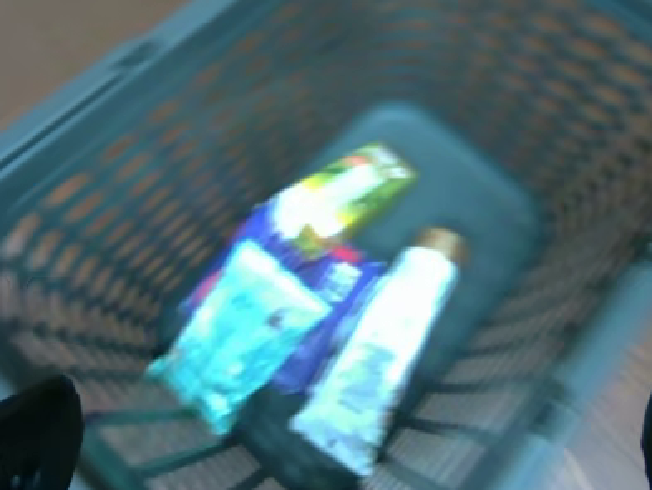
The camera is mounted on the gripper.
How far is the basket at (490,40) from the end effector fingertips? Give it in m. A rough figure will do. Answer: 0.43 m
